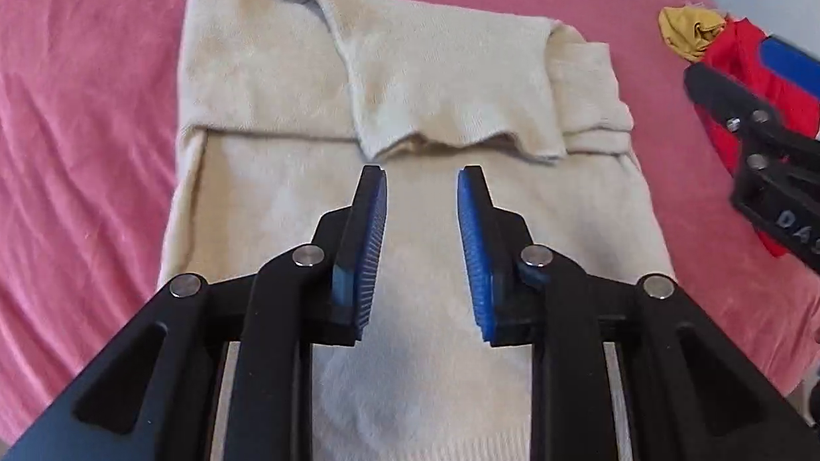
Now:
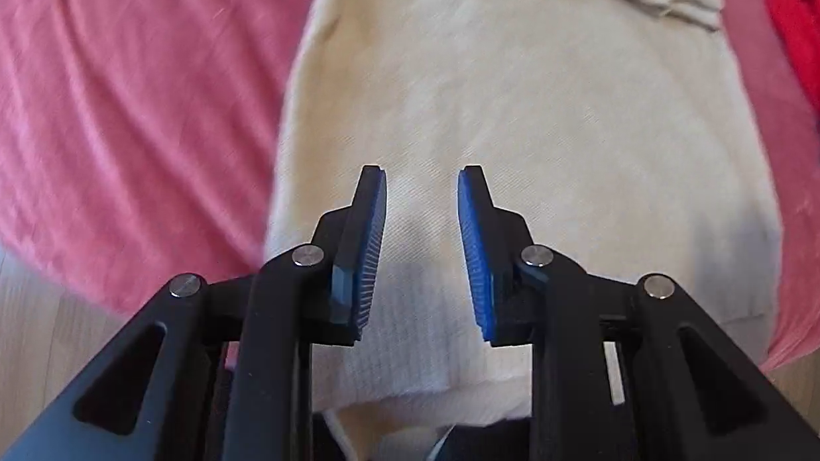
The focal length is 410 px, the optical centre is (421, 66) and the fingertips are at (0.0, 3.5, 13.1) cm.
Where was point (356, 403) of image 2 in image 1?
out of view
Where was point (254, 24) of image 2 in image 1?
[120, 247]
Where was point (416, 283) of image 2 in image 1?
out of view
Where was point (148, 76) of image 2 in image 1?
[42, 298]
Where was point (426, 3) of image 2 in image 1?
[279, 218]
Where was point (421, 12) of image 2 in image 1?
[273, 229]
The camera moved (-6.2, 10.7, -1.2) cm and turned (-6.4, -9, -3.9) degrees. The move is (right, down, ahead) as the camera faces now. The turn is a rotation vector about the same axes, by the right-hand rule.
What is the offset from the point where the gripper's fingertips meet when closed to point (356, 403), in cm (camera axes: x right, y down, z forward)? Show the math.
Match in image 1: out of view, so can't triangulate
Estimated depth: about 14.4 cm
Right of the camera: about -3.1 cm
Down from the camera: about 16.1 cm
Offset = (right, down, depth) - fingertips = (-3.1, 16.1, 14.4) - (0.0, 3.5, 13.1) = (-3.1, 12.6, 1.3) cm
Between the fingers? no
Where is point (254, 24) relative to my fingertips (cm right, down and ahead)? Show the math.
Match in image 1: (120, 247)
Lens distortion: too large to triangulate
Estimated depth: about 24.1 cm
Right of the camera: about -10.4 cm
Down from the camera: about -2.7 cm
Offset = (right, down, depth) - fingertips = (-10.4, -2.7, 24.1) - (0.0, 3.5, 13.1) = (-10.4, -6.2, 11.0) cm
Between the fingers? no
